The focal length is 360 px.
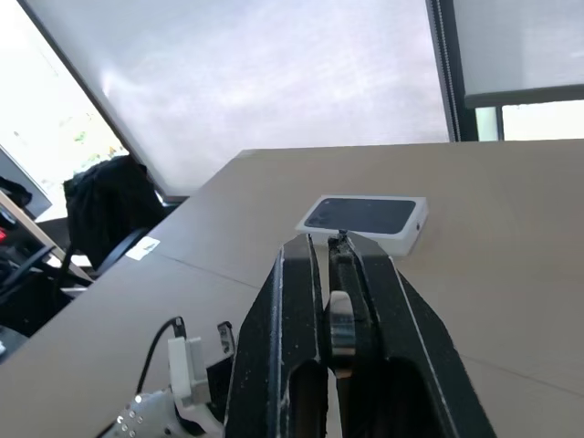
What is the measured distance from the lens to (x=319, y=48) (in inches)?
33.68

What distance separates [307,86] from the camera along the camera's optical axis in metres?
0.94

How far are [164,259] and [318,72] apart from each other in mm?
580

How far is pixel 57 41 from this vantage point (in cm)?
135.5

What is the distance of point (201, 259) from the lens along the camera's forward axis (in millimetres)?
653

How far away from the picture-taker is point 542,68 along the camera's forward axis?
2.017 ft

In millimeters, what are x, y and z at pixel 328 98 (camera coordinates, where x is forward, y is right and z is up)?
(929, 102, 312)

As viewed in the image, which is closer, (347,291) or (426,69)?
(347,291)

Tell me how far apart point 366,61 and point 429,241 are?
518 mm

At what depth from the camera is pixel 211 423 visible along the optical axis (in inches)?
11.09

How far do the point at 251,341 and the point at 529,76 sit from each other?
0.77 m

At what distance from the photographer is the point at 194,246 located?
27.52 inches

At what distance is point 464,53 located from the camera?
67.5cm

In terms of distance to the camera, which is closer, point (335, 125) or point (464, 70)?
point (464, 70)

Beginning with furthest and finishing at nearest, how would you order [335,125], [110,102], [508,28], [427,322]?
[110,102]
[335,125]
[508,28]
[427,322]

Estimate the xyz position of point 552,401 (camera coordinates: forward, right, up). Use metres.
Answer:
(0.285, 0.210, -0.146)

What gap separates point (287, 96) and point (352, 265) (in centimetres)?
98.3

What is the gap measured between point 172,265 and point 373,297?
656mm

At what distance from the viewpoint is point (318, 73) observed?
90.0 centimetres

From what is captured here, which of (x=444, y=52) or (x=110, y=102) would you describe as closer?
(x=444, y=52)

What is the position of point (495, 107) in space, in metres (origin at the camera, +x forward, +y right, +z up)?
(0.733, 0.423, 0.229)

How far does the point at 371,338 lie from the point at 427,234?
0.45m

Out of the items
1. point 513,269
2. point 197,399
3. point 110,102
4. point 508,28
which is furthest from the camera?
point 110,102
